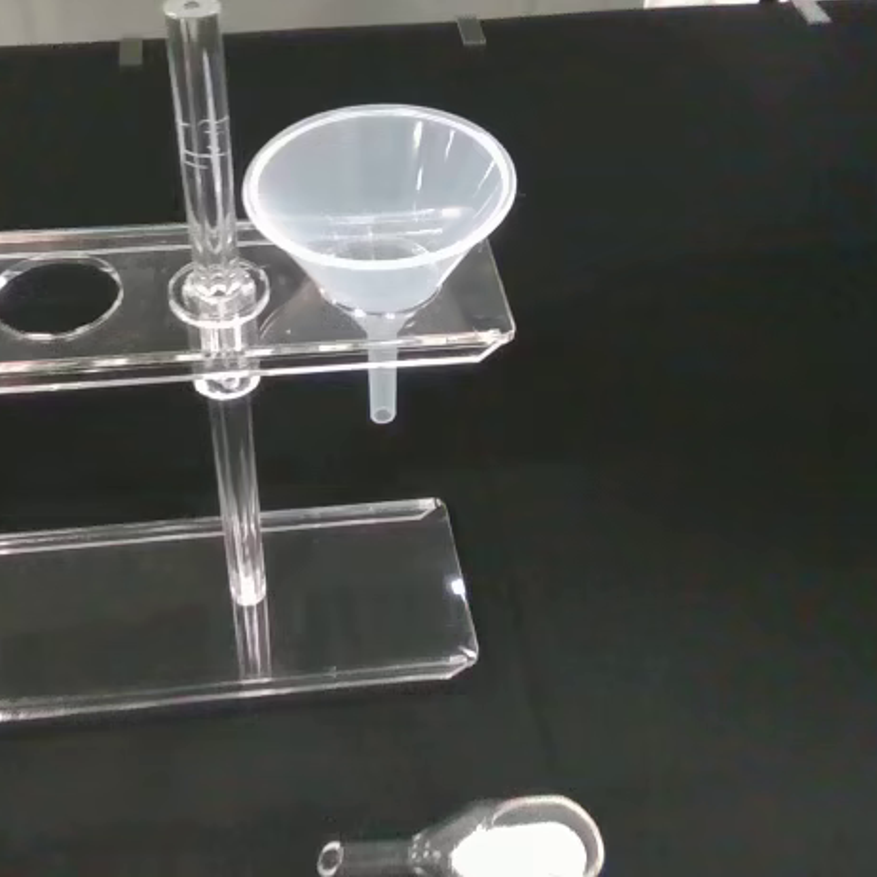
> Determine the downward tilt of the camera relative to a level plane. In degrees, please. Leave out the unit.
46
